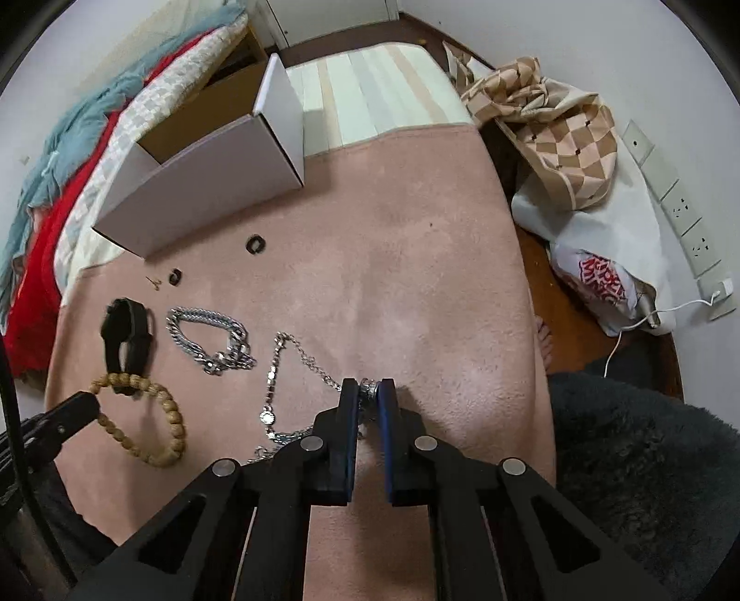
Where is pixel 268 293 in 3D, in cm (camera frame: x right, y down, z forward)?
(-6.1, -0.5, 16.5)

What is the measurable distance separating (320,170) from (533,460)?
0.748 ft

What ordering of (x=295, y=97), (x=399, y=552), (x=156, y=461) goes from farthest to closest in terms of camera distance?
(x=295, y=97)
(x=156, y=461)
(x=399, y=552)

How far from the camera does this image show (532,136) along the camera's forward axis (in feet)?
1.613

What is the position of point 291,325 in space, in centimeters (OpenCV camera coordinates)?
(-4.3, 1.4, 15.5)

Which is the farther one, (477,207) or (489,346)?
(477,207)

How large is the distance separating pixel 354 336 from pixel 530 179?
0.589 metres

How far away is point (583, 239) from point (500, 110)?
0.297 metres

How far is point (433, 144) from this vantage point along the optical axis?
0.181 meters

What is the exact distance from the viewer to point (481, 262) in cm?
14.6

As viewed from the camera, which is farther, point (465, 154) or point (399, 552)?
point (465, 154)

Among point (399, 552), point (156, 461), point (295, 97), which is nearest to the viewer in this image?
point (399, 552)

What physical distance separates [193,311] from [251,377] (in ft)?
0.236

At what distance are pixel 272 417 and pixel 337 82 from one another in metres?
0.315

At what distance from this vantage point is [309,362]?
14.5 cm

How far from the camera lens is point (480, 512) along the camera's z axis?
0.146ft

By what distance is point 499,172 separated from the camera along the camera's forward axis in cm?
57.5

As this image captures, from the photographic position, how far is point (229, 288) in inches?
6.82

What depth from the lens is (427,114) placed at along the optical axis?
0.194 m

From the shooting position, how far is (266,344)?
154mm

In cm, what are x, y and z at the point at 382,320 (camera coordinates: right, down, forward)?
(0.6, 1.0, 14.5)

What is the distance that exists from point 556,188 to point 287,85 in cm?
44.9

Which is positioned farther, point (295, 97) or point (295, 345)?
point (295, 97)
